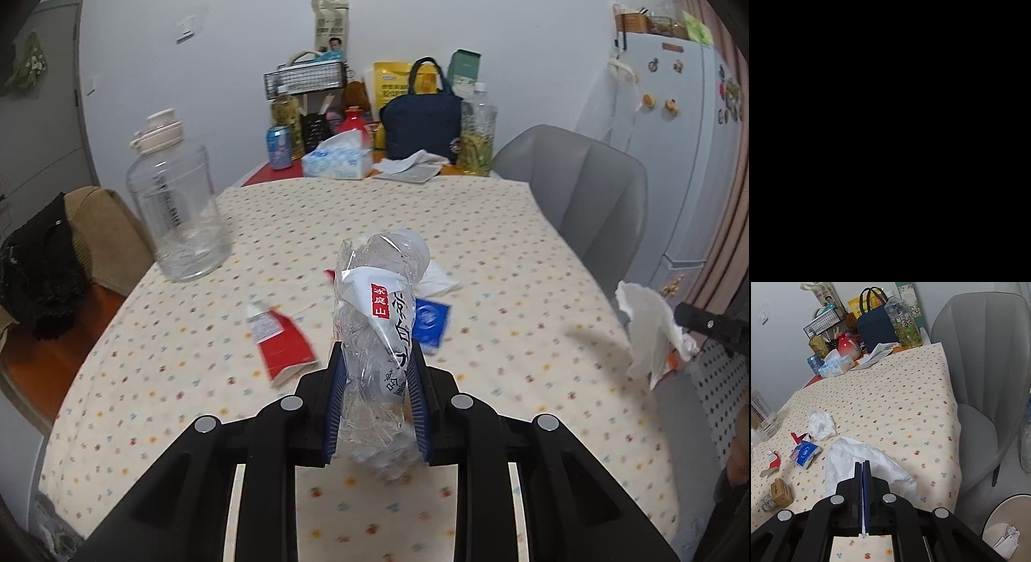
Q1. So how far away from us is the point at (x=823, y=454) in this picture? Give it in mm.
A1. I'd estimate 314 millimeters.

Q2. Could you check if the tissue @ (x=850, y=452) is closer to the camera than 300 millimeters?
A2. Yes.

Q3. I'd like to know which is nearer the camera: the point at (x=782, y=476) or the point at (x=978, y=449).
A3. Closer: the point at (x=782, y=476)

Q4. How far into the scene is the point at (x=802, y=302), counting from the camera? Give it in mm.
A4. 828 millimeters from the camera.

